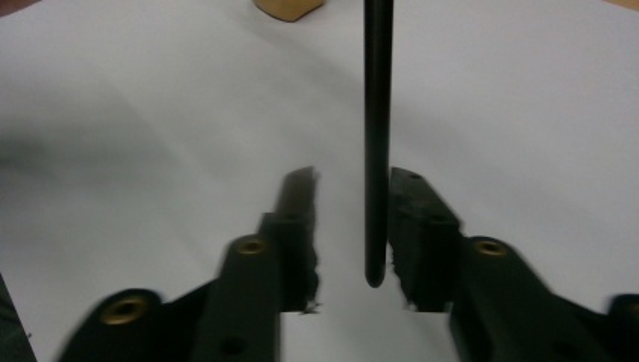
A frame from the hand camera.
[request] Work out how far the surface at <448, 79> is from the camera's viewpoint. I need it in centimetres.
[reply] 26.4 centimetres
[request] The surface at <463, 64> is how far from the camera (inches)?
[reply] 10.7 inches
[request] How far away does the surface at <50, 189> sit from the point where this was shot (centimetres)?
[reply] 24.2 centimetres
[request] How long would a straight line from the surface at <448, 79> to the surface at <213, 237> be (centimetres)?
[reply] 21.6 centimetres
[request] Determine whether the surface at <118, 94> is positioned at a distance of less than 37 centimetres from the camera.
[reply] yep
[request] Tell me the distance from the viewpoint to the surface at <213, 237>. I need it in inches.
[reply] 8.2 inches
